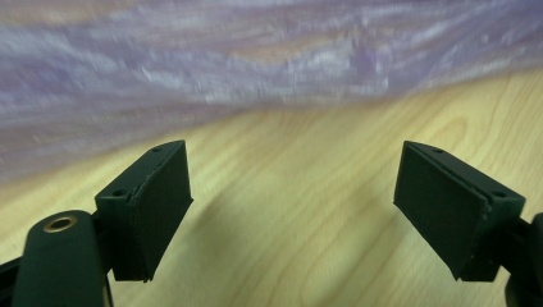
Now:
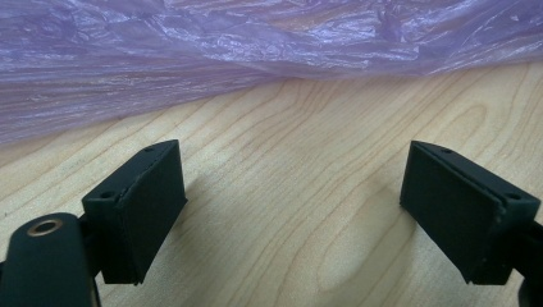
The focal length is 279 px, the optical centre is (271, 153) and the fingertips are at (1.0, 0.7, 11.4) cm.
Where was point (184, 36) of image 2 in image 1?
[168, 80]
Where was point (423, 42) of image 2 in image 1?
[398, 65]
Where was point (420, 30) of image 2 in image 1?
[395, 53]
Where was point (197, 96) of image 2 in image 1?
[186, 126]
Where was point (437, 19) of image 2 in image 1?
[411, 41]
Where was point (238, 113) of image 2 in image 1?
[225, 139]
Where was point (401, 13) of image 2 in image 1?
[376, 37]
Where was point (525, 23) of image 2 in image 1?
[497, 41]
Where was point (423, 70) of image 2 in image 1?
[399, 92]
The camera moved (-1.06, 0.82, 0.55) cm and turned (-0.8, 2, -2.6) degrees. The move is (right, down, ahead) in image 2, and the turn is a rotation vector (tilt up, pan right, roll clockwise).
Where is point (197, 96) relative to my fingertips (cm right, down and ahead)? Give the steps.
Match in image 1: (186, 126)
Lens distortion: small
Without the rotation = (186, 126) rotated by (0.8, -2, 2.6) degrees = (177, 118)
Parallax in y = 118 - 96 = 22 px
Pixels from centre = 118 - 153 = -35 px
Depth = (focal length * move down - pixels from centre * move ahead) / parallax = (279 * 0.82 - (-35) * 0.55) / 22 = (228.78 - (-19.25)) / 22 = 248.03 / 22 = 11.3 cm
Right of the camera = (x - centre x) * depth / focal length = (197 - 271) * 11.3 / 279 = -3.0 cm
Down from the camera = (y - centre y) * depth / focal length = (96 - 153) * 11.3 / 279 = -2.3 cm
Offset = (right, down, depth) - fingertips = (-3.0, -2.3, 11.3) - (1.0, 0.7, 11.4) = (-4.0, -3.0, -0.1) cm
Between the fingers? no
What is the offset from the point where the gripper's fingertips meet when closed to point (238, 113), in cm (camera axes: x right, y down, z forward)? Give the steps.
Match in image 1: (225, 139)
Lens distortion: small
Without the rotation = (225, 139) rotated by (0.8, -2, 2.6) degrees = (216, 133)
Parallax in x = 216 - 238 = -22 px
Pixels from centre = 216 - 271 = -55 px
Depth = (focal length * move right - pixels from centre * move ahead) / parallax = (279 * (-1.06) - (-55) * 0.55) / (-22) = (-295.74 - (-30.25)) / (-22) = -265.49 / (-22) = 12.1 cm
Right of the camera = (x - centre x) * depth / focal length = (238 - 271) * 12.1 / 279 = -1.4 cm
Down from the camera = (y - centre y) * depth / focal length = (113 - 153) * 12.1 / 279 = -1.7 cm
Offset = (right, down, depth) - fingertips = (-1.4, -1.7, 12.1) - (1.0, 0.7, 11.4) = (-2.4, -2.4, 0.7) cm
Between the fingers? no
